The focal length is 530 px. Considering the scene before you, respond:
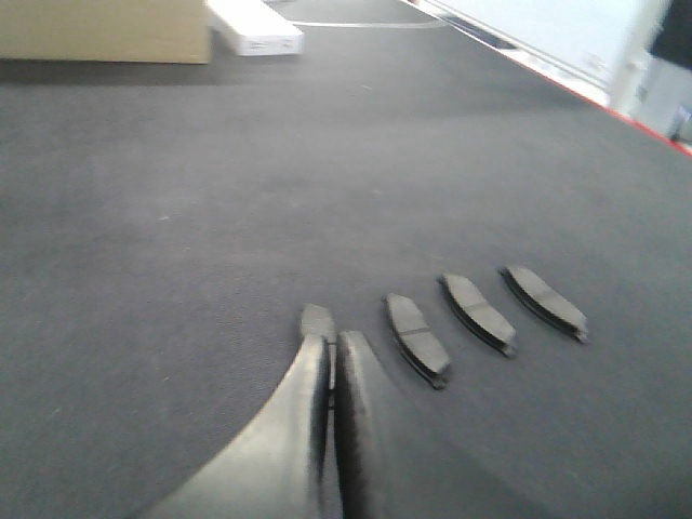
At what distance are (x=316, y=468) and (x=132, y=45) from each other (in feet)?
3.60

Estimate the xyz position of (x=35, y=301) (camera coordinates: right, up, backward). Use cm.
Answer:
(-27.2, -5.9, -49.2)

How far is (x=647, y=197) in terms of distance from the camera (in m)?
0.80

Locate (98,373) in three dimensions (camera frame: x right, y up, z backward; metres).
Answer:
(-0.189, -0.111, -0.434)

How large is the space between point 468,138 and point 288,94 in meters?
0.34

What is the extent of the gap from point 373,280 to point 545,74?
976 millimetres

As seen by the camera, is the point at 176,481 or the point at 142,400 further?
the point at 142,400

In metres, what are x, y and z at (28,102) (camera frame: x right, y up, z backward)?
(-0.479, 0.212, -0.847)

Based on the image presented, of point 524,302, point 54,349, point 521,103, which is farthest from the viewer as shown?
point 521,103

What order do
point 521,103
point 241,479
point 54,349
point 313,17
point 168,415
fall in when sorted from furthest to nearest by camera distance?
point 313,17, point 521,103, point 54,349, point 168,415, point 241,479

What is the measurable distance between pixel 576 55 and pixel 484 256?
84.4cm

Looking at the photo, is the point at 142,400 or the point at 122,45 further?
the point at 122,45

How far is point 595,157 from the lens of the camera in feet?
2.97

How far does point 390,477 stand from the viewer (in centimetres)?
7.0

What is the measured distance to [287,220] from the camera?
64.6 cm

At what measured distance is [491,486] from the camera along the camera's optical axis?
2.72 inches

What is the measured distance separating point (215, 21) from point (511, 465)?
45.91 inches

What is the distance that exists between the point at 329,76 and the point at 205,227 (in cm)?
60.9

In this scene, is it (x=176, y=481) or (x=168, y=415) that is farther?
(x=168, y=415)

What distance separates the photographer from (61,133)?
2.526ft

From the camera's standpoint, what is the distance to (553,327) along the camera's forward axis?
0.54 meters

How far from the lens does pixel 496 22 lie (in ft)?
4.88

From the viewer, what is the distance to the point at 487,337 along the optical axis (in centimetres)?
50.8
